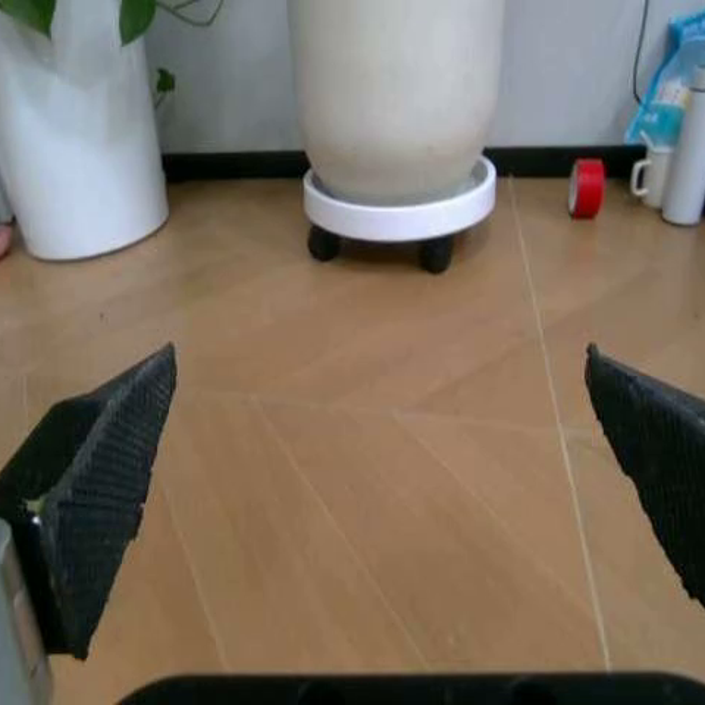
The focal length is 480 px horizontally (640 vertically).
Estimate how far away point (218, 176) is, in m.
1.470
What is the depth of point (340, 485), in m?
0.543
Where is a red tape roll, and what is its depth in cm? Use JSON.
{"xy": [586, 190], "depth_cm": 99.5}
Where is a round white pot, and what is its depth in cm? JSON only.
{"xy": [397, 77], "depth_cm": 74.7}
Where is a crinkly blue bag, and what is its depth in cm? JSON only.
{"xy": [693, 44], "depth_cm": 100.3}
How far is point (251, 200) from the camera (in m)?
1.296
